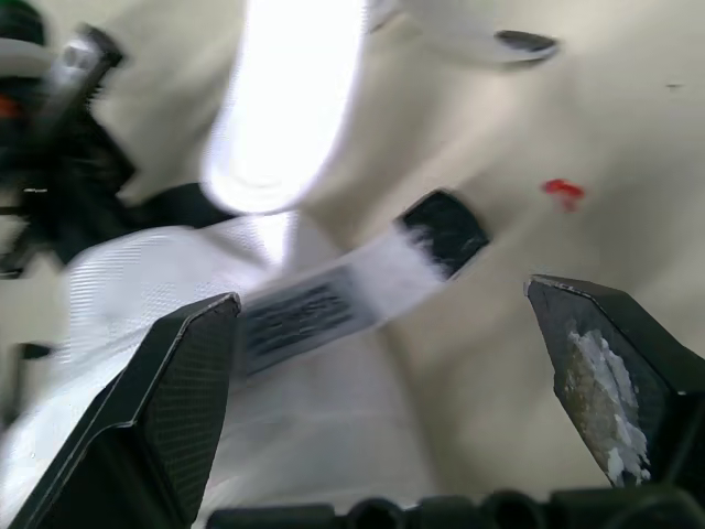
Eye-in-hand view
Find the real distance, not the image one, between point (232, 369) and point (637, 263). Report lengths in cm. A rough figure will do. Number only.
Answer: 11
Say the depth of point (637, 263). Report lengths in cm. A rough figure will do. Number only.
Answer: 12
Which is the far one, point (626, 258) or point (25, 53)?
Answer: point (25, 53)
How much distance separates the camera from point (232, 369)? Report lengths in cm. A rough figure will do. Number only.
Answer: 10
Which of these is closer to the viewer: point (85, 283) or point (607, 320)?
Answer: point (607, 320)
